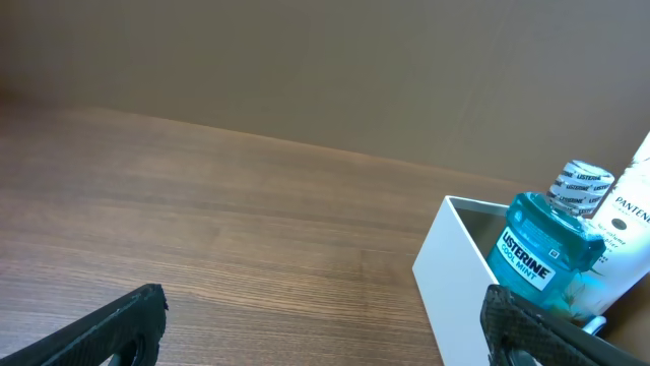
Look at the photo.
- Quick check: how far is the white tube at (625, 220) from the plain brown wall at (304, 61)?
- ~46.3 cm
- Of the two, the white tube at (625, 220) and the surface at (281, 86), which one is farther back?
- The surface at (281, 86) is deeper.
- Depth comparison between the blue mouthwash bottle at (544, 244) and the plain brown wall at (304, 61): which is farther?
- The plain brown wall is farther.
- Say whether the surface at (420, 339) is located less than 10 cm from the camera that shot this. Write 1 for yes and 0 for no.
- 0
- Next: depth of the surface at (371, 158) minus depth of the surface at (450, 289).
- 34.6 cm behind.
